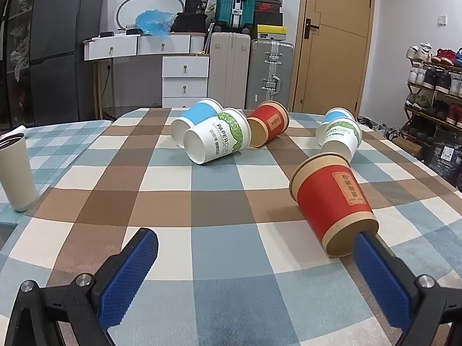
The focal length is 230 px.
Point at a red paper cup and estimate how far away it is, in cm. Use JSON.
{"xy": [333, 202], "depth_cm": 19.5}
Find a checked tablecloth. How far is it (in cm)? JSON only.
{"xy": [223, 247], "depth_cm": 20.4}
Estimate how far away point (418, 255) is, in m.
0.200
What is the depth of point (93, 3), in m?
1.295
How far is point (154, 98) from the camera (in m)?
2.003
